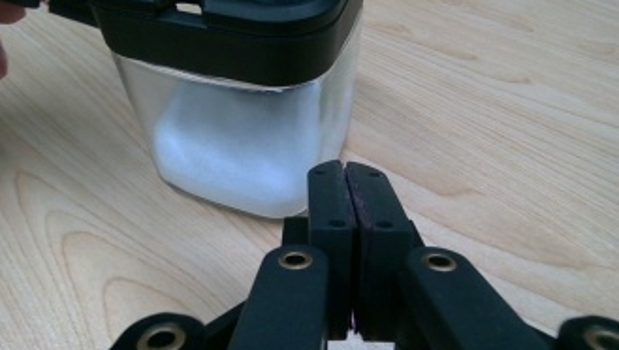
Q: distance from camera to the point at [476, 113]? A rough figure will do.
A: Maybe 21 cm.
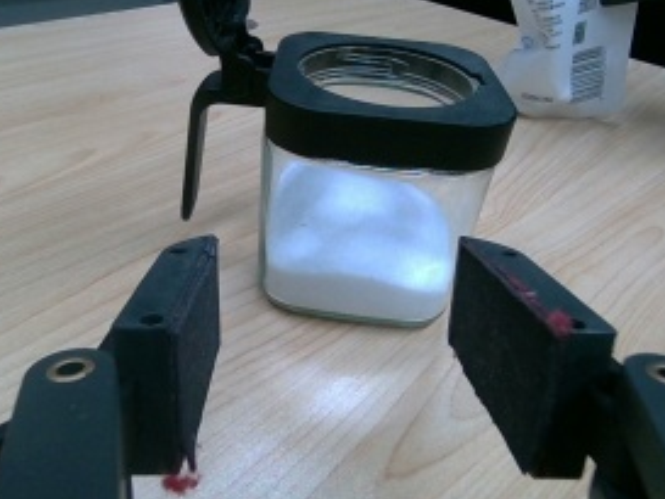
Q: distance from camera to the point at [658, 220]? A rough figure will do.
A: Maybe 28 cm.
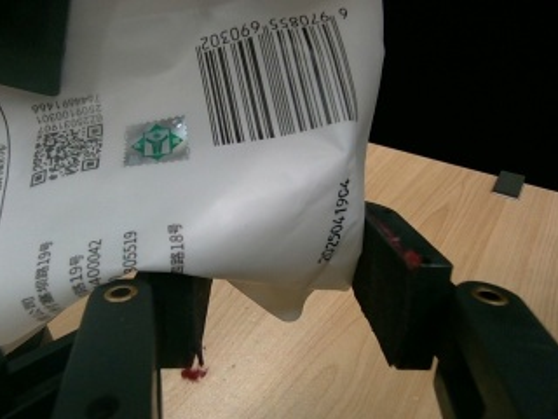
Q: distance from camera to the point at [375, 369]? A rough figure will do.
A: Maybe 20 cm.
